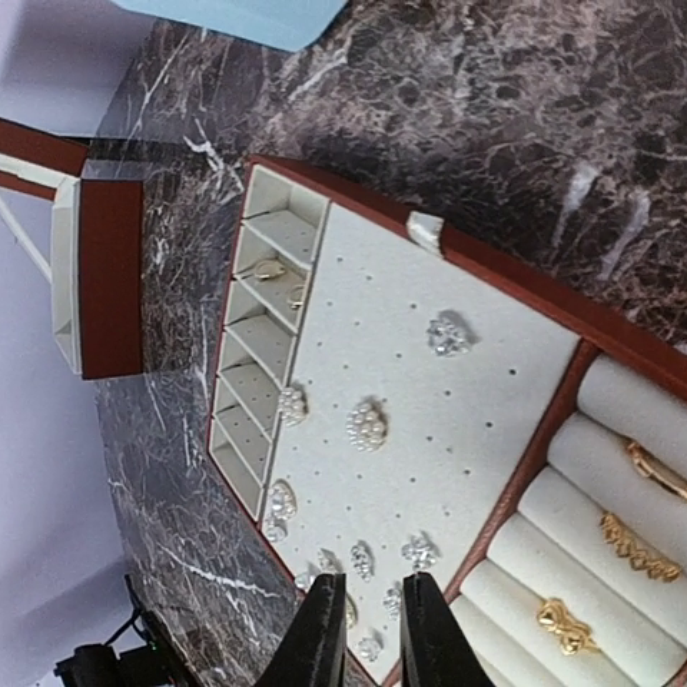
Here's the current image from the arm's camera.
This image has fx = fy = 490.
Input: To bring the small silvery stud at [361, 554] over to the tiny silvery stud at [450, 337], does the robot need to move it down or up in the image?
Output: up
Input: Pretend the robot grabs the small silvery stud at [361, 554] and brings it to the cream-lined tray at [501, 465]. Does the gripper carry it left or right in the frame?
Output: right
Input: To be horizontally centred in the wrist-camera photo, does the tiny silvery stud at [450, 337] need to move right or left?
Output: left
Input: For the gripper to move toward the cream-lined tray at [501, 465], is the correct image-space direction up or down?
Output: up
